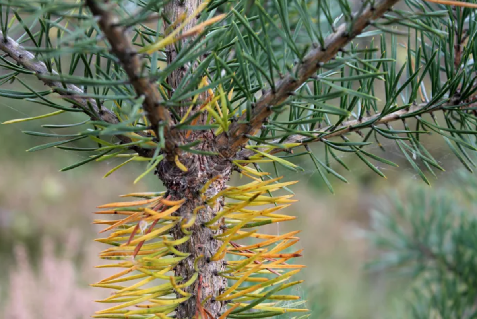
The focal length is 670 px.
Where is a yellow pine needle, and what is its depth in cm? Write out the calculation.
Location: (258, 285)
Opposite edges: (217, 300), (299, 270)
Apparent span = √((299 − 217)² + (300 − 270)²) = 87 px
Physical span ≈ 4.2 cm
Depth = focal length × physical span / apparent span = 670 × 4.2 / 87 = 32.3 cm
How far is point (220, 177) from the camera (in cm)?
33.7
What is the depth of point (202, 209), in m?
0.328
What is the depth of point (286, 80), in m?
0.299
